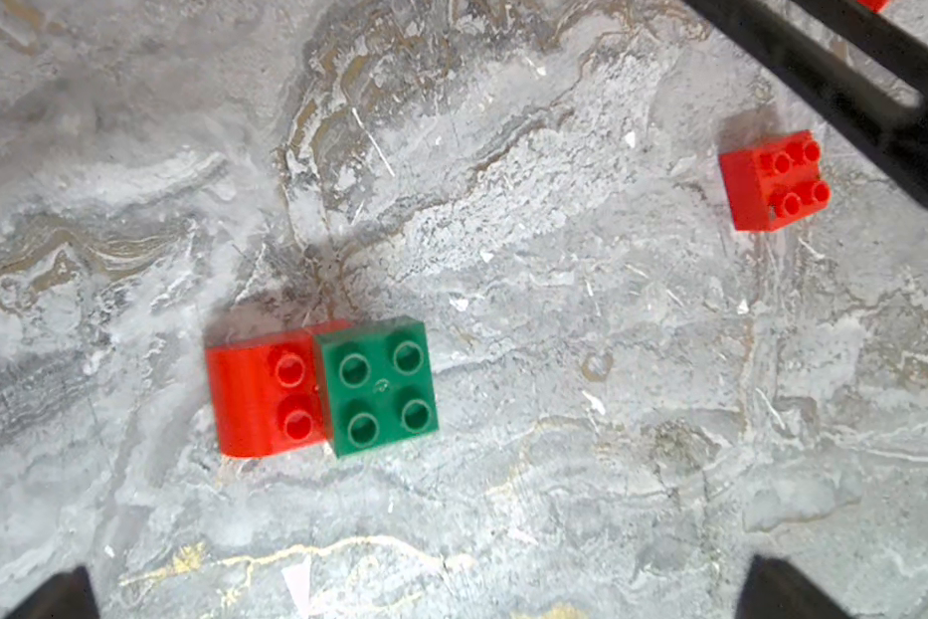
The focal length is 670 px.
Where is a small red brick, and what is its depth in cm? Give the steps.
Position in the image: (776, 178)
Edge pixels: (727, 199), (820, 172)
Size in the image = sqrt((820 - 727)**2 + (199 - 172)**2) = 97 px
Real size ~ 3.8 cm
Distance from the camera = focal length * real size / size in the image = 670 * 3.8 / 97 = 26.2 cm
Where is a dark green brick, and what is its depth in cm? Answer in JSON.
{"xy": [379, 384], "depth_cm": 19.6}
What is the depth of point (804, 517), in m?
0.293
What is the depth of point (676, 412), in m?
0.273
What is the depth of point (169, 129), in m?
0.214
